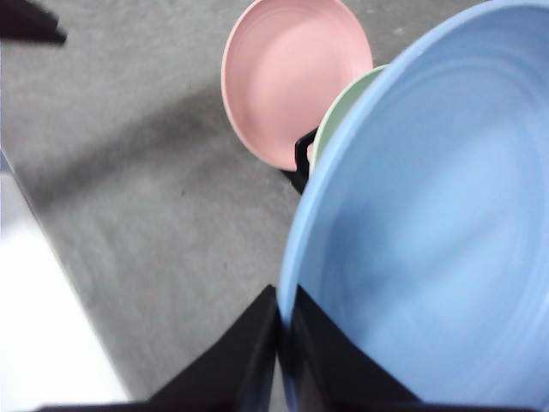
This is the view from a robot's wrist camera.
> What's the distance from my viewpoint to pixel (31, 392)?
Pixel (31, 392) sits about 36.0 cm away.
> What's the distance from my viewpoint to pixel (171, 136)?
Pixel (171, 136) sits about 51.3 cm away.
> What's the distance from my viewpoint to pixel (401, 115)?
Pixel (401, 115) sits about 14.9 cm away.
